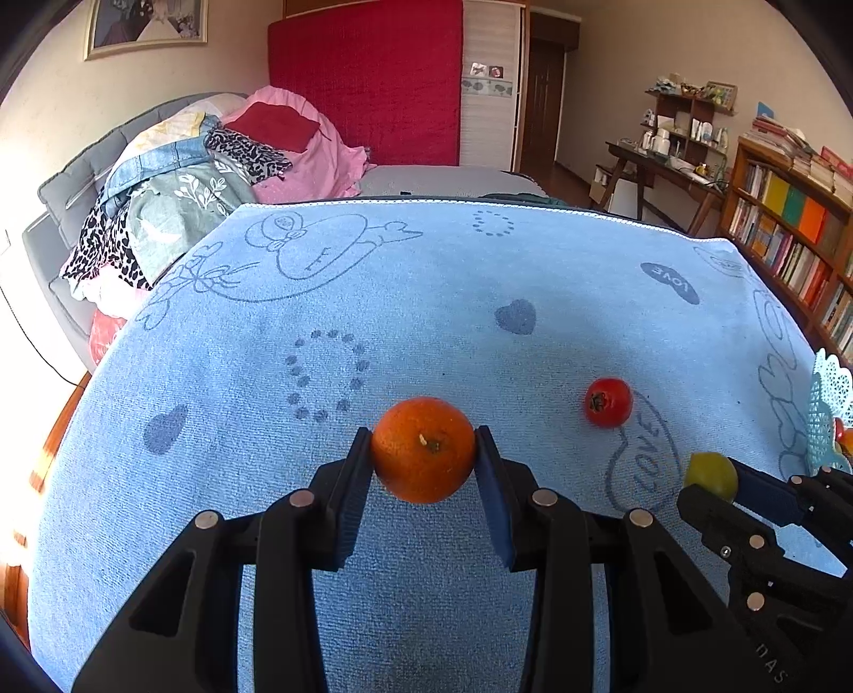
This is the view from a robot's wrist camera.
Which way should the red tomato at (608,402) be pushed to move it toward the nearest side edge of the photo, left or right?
Right.
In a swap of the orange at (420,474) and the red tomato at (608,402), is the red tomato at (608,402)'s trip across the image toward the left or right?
Left.
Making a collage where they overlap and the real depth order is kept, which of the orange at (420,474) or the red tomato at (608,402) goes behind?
The red tomato.
